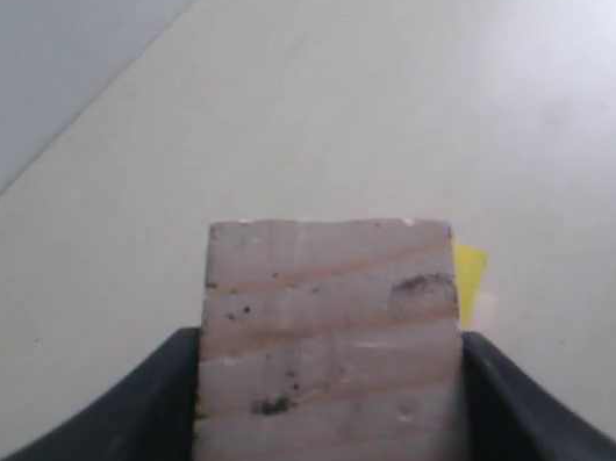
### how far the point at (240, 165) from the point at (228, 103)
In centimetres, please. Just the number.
7.2

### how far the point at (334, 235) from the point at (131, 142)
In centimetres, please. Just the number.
43.2

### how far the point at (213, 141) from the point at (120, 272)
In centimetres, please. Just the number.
13.6

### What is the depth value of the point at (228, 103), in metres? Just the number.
0.517

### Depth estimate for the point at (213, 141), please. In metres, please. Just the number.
0.496

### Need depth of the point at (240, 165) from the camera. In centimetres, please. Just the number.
47.9

